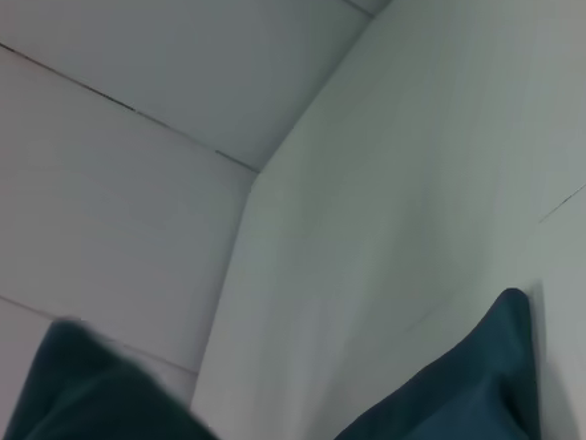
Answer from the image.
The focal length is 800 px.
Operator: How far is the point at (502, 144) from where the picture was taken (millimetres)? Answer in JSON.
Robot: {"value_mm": 555}
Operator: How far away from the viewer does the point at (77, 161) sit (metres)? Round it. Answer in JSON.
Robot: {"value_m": 1.18}
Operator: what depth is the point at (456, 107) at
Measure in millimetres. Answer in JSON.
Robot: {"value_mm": 664}
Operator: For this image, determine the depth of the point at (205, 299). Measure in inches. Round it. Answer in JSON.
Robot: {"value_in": 46}
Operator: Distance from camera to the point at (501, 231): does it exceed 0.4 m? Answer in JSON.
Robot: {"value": true}
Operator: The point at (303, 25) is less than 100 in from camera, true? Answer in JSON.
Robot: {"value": true}
